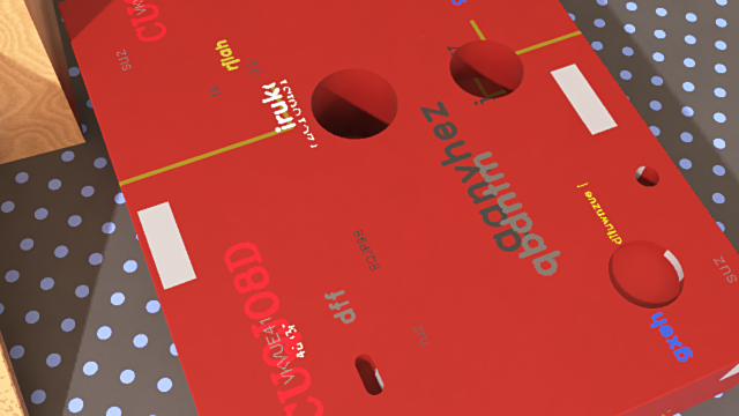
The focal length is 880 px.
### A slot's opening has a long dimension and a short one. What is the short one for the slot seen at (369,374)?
0.5 cm

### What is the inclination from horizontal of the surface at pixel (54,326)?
0 degrees

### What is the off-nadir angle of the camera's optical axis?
30 degrees

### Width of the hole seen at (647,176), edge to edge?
0.7 cm

